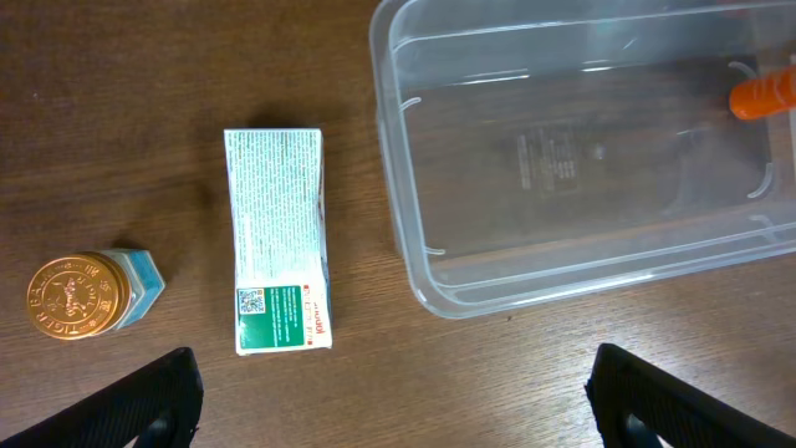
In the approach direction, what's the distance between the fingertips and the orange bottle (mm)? about 213 millimetres
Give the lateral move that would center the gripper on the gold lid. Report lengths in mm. 143 millimetres left
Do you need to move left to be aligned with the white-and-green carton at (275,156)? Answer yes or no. yes
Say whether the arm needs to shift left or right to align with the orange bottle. right
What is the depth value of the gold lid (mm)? about 179 millimetres
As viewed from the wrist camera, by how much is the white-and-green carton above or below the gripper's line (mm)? 11 millimetres up
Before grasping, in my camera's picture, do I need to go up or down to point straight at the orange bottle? up
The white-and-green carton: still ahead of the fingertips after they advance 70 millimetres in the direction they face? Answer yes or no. yes
